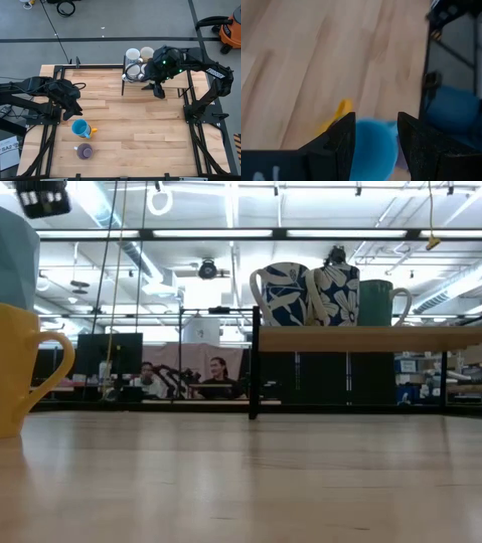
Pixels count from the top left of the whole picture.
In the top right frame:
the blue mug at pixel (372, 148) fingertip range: 0.133 metres
